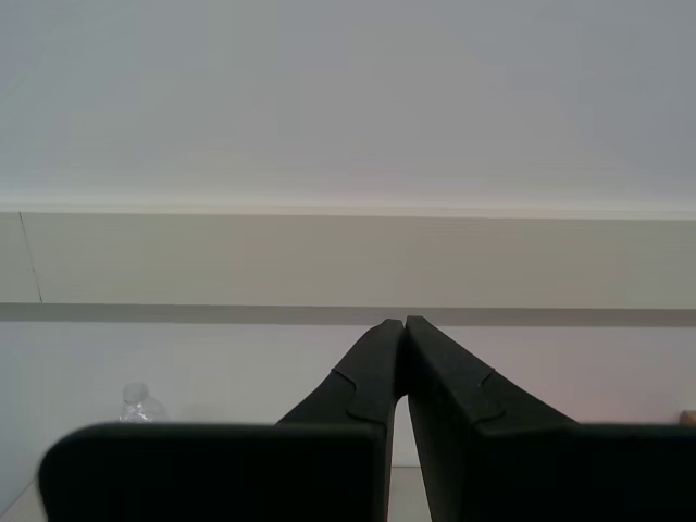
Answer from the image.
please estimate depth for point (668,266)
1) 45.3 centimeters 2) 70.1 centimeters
1) 45.3 centimeters
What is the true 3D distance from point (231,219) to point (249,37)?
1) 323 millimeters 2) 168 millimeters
2) 168 millimeters
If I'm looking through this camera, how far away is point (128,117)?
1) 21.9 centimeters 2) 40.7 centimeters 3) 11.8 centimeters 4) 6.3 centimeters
2) 40.7 centimeters
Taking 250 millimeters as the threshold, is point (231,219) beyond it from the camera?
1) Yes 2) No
1) Yes
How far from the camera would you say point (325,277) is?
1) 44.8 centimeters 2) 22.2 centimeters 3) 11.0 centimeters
1) 44.8 centimeters
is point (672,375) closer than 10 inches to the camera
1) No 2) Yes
1) No
